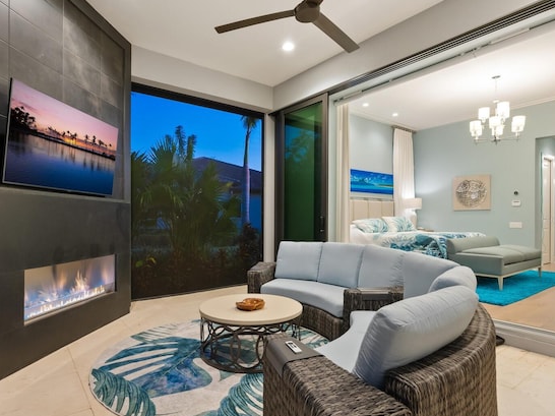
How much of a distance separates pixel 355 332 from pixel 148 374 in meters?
1.47

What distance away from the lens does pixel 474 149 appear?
639cm

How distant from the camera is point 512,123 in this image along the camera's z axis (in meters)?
5.06

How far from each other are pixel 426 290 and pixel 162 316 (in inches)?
108

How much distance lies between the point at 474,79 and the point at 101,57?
501 centimetres

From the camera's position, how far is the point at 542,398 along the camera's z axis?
2.08 m

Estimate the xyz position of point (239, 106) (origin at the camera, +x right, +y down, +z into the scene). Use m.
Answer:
(-0.62, -1.60, 5.13)

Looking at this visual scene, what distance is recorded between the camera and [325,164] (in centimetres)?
446

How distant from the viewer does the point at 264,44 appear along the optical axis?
3949mm

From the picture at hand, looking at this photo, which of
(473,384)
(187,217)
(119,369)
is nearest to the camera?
(473,384)

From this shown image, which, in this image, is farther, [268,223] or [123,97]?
[268,223]

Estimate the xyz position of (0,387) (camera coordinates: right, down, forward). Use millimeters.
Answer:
(-1844, 1191, 1992)

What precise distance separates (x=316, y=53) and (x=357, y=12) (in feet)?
2.85

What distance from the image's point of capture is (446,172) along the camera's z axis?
6828 millimetres

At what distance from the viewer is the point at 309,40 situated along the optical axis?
12.7ft

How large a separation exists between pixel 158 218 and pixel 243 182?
1502 millimetres

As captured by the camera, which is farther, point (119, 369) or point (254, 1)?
point (254, 1)

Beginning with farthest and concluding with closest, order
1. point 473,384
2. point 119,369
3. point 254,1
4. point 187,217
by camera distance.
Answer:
point 187,217, point 254,1, point 119,369, point 473,384

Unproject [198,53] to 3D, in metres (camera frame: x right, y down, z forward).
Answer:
(-1.02, -1.98, 4.16)

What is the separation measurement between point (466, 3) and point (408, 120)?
400 centimetres

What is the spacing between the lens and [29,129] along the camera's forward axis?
2447 mm

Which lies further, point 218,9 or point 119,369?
point 218,9

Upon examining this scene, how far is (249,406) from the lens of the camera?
1859mm
